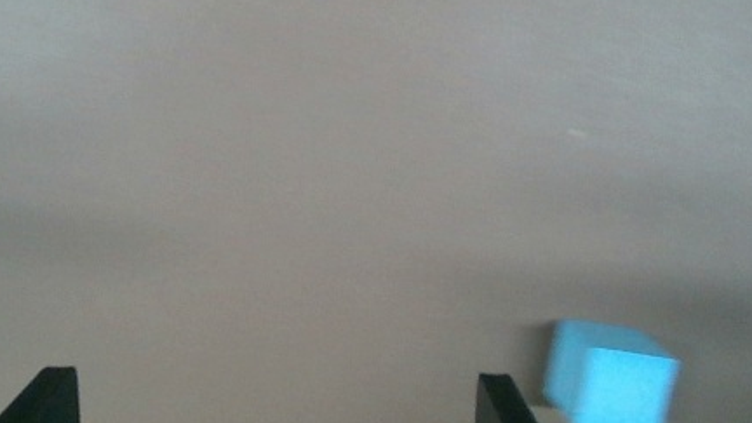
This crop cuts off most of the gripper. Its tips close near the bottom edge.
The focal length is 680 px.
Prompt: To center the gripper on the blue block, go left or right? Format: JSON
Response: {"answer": "right"}

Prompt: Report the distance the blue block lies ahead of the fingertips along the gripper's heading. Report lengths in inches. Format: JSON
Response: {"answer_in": 10.9}

